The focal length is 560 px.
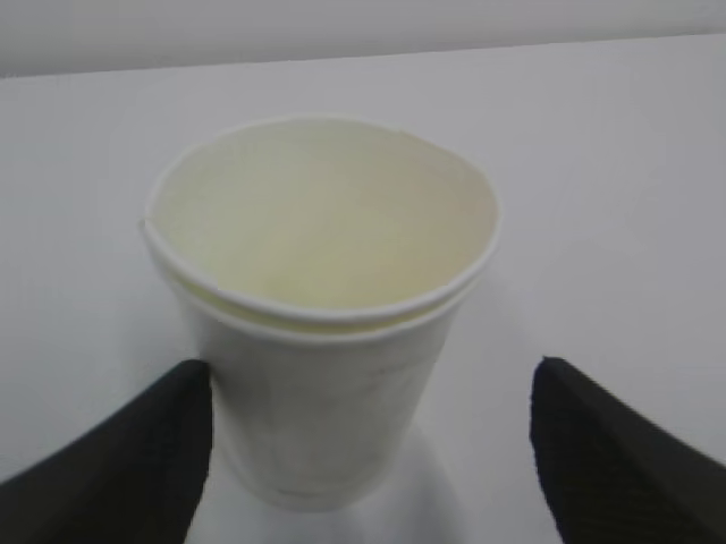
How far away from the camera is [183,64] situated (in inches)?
15.20

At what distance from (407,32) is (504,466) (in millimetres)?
353

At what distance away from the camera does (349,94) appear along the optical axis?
1.192 ft

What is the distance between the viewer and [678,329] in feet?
0.75

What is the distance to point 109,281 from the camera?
0.21 meters

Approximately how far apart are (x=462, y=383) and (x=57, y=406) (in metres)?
0.13

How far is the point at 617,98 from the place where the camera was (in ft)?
1.34

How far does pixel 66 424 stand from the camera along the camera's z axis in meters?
0.17

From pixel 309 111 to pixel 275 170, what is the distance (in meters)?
0.21

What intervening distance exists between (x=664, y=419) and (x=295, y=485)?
0.13 metres

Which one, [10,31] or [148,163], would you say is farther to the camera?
[10,31]

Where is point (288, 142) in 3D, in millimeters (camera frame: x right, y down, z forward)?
(-18, -28, 138)

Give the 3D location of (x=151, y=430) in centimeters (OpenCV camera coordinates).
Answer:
(-3.3, 2.7, 8.6)

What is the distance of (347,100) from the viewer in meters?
0.36

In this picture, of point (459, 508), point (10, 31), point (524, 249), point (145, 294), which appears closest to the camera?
point (459, 508)

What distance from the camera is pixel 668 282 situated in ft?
0.82

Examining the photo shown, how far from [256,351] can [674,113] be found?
0.40 m

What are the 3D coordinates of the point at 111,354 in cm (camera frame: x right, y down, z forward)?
(-8.4, 3.4, 18.9)

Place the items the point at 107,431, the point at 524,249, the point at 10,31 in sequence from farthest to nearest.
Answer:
the point at 10,31, the point at 524,249, the point at 107,431

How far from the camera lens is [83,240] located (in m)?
0.23

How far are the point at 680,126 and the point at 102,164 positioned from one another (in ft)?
1.18

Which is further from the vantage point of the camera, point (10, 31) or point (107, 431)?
point (10, 31)

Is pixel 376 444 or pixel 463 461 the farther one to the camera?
pixel 463 461
